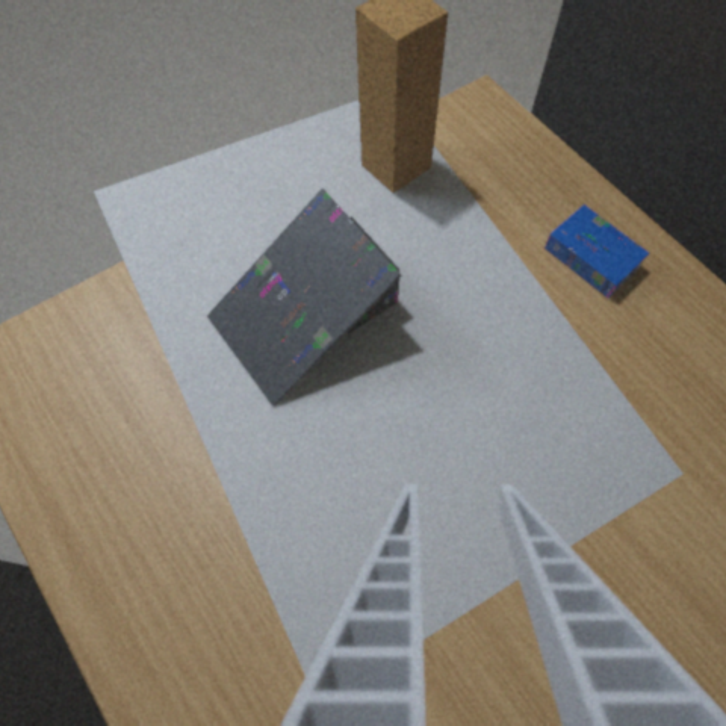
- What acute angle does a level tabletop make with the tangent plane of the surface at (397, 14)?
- around 0 deg
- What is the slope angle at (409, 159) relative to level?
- around 90 deg
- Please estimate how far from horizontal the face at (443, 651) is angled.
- around 0 deg
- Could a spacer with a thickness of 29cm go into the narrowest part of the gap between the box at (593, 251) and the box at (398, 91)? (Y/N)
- N
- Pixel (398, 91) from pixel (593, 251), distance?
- around 25cm
